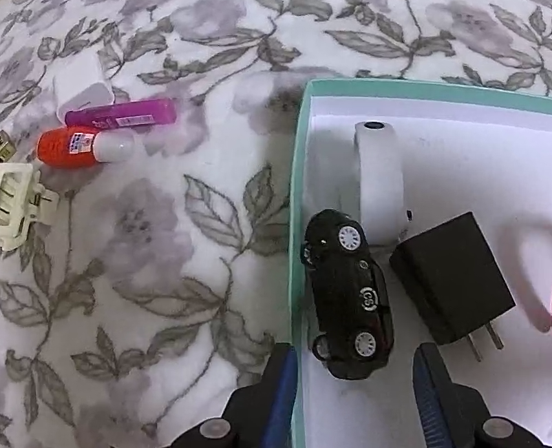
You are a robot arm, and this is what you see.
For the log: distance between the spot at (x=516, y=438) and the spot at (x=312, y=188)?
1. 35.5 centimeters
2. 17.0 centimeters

2

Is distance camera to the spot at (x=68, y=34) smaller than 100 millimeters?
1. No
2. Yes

1

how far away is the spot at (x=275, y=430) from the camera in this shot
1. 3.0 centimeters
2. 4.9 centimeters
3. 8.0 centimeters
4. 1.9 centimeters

3

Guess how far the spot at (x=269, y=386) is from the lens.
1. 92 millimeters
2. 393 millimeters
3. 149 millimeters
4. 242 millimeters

1

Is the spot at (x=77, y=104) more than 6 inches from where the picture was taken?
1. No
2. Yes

2

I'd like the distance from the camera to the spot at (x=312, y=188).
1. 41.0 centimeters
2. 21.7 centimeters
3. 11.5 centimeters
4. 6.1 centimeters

2

